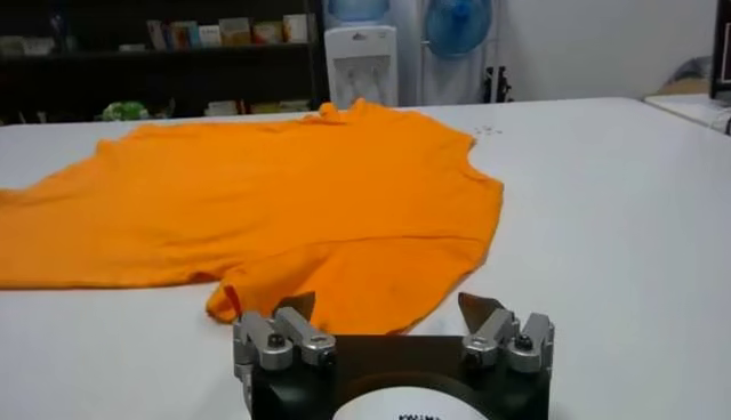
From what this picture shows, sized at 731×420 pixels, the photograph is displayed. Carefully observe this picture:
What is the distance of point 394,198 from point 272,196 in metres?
0.126

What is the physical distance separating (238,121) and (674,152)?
651mm

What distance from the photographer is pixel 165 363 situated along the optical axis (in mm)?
210

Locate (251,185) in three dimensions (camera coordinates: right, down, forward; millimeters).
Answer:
(-130, -29, 413)

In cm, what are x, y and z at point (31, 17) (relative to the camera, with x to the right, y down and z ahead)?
(-170.7, -97.8, 188.1)

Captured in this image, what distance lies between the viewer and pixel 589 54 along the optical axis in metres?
1.877

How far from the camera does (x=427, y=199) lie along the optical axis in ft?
1.178

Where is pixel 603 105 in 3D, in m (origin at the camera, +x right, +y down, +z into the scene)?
(0.394, -0.178, 0.625)

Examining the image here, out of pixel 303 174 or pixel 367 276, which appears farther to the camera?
pixel 303 174

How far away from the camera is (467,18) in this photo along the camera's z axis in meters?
1.418

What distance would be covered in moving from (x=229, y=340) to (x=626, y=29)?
2.299 m

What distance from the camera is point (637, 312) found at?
0.223 metres

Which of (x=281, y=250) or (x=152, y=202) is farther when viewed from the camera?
(x=152, y=202)

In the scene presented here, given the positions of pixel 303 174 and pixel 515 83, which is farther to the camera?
pixel 515 83

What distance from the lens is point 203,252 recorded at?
30.0 centimetres

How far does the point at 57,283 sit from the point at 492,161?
1.404 feet

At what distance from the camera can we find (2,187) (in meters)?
0.460

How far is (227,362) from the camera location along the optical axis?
208 millimetres

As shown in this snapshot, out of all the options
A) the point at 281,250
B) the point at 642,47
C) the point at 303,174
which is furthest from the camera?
the point at 642,47

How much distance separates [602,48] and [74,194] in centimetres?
222.9

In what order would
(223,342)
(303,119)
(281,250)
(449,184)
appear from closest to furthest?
(223,342)
(281,250)
(449,184)
(303,119)

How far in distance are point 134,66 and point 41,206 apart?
1925 millimetres

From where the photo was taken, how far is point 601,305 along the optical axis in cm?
23.0
